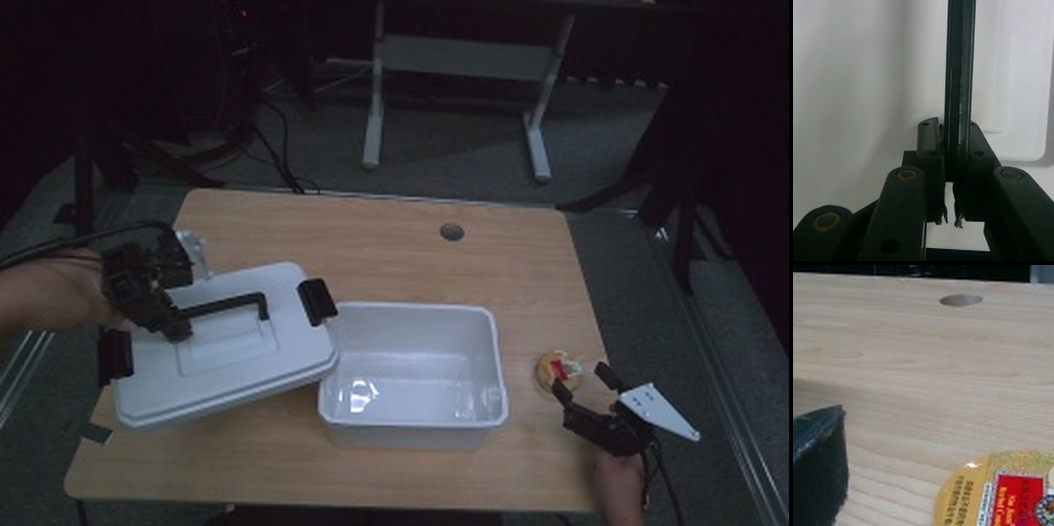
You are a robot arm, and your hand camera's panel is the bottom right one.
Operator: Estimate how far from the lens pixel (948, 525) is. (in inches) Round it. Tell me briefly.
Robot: In camera coordinates, pixel (948, 525) has a depth of 6 in.
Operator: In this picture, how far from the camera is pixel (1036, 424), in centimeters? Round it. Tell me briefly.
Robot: The range from the camera to pixel (1036, 424) is 23 cm.
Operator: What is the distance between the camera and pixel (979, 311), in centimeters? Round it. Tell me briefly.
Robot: In camera coordinates, pixel (979, 311) has a depth of 42 cm.
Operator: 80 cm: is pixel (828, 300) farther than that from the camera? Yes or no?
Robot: no
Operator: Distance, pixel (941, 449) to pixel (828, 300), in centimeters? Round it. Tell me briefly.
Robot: As the crow flies, pixel (941, 449) to pixel (828, 300) is 34 cm.
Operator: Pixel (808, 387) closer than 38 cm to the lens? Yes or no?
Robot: yes
